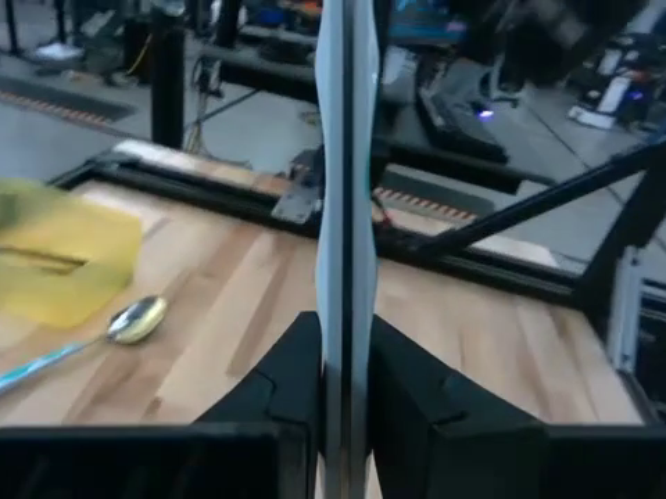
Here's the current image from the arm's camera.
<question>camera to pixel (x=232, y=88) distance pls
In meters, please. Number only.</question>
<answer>0.985</answer>
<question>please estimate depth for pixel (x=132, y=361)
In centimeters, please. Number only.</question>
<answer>38.0</answer>
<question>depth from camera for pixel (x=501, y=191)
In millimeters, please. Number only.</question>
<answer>960</answer>
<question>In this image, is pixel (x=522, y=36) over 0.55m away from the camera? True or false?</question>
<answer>false</answer>
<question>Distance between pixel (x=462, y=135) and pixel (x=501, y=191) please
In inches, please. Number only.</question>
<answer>5.7</answer>
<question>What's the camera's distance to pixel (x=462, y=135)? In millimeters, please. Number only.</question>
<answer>933</answer>
